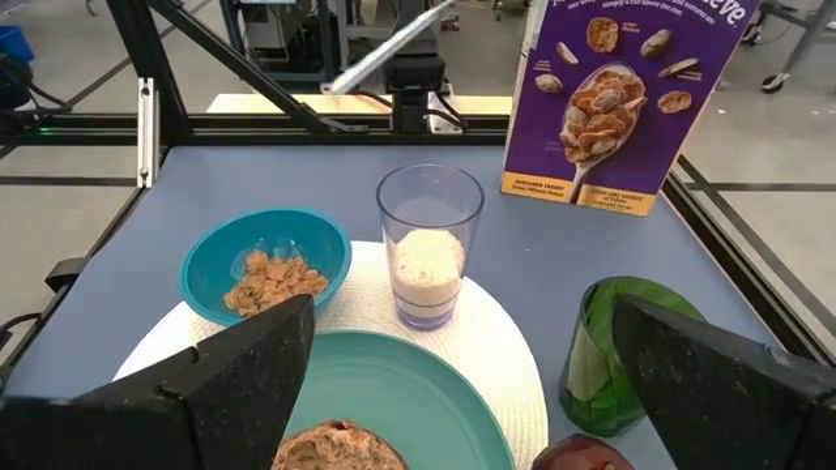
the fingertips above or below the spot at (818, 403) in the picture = above
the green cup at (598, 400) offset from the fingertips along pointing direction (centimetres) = 15.0
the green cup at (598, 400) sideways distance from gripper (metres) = right by 0.120
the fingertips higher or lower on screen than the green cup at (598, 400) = higher
